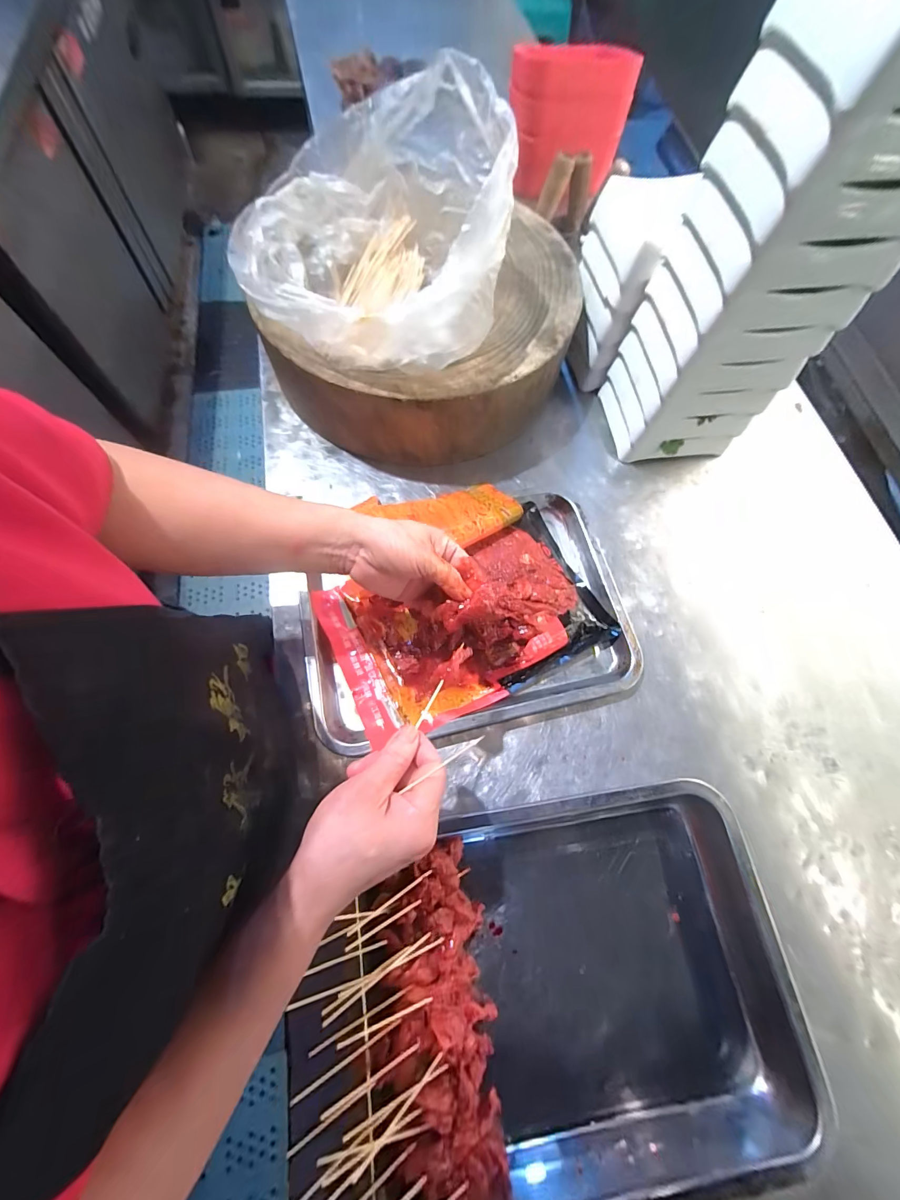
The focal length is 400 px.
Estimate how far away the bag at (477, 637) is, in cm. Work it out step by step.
Edge pixels: (360, 719), (614, 611)
Physical size ≈ 30.9 cm
Size in pixels = √((614 - 360)² + (719 - 611)²) = 276 px
Distance from the camera = focal length × physical size / size in pixels = 400 × 30.9 / 276 = 44.8 cm
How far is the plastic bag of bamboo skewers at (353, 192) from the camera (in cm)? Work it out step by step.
Edge pixels: (442, 52), (440, 370)
Physical size ≈ 32.4 cm
Size in pixels = √((442 - 440)² + (370 - 52)²) = 318 px
Distance from the camera = focal length × physical size / size in pixels = 400 × 32.4 / 318 = 40.8 cm
